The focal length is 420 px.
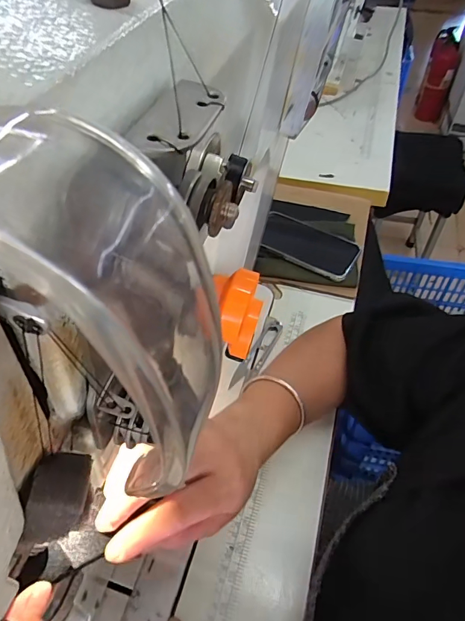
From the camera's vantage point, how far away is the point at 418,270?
92.8cm

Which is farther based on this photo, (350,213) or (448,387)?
(350,213)

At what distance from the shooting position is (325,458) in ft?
1.484

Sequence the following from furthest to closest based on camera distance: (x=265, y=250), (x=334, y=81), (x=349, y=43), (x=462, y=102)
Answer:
1. (x=462, y=102)
2. (x=349, y=43)
3. (x=334, y=81)
4. (x=265, y=250)

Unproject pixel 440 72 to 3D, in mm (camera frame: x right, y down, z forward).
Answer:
(1147, -1313, 2329)

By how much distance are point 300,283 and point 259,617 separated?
0.405 meters

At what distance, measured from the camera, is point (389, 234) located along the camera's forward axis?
71.90 inches

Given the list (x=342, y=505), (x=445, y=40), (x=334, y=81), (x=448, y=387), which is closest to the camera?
(x=448, y=387)

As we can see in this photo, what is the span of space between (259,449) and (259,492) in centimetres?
12.2

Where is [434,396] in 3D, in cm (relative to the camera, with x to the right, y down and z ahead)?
(16.0, 6.8, 33.5)

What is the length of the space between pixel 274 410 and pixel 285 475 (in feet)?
0.389

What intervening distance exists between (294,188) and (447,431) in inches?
22.21

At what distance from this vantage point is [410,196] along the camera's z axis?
134.1 centimetres

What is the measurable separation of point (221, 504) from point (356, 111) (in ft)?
3.249

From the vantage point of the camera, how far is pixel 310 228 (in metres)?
0.668

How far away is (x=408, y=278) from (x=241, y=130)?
83.9 cm

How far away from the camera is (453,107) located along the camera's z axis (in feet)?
7.028

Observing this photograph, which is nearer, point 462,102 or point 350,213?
point 350,213

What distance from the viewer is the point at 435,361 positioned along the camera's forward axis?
0.349 m

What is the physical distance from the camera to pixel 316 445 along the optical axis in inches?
18.29

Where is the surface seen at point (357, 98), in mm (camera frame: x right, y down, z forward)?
(308, -522, 1041)

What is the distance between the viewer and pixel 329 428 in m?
0.473

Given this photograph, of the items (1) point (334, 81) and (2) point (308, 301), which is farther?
(1) point (334, 81)
